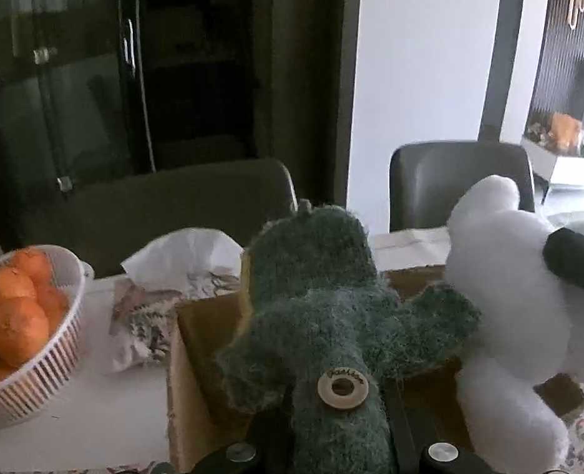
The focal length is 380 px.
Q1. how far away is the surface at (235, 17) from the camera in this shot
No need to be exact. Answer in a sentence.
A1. Along the camera's viewing axis, the surface at (235, 17) is 126 cm out.

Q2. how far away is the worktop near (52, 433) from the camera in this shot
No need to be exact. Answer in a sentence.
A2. Along the camera's viewing axis, the worktop near (52, 433) is 30 cm out.

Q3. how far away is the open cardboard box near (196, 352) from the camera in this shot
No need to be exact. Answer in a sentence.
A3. Along the camera's viewing axis, the open cardboard box near (196, 352) is 26 cm out.

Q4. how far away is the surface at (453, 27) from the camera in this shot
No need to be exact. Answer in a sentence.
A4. Along the camera's viewing axis, the surface at (453, 27) is 120 cm out.

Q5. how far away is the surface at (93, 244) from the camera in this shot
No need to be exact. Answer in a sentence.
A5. Along the camera's viewing axis, the surface at (93, 244) is 51 cm out.

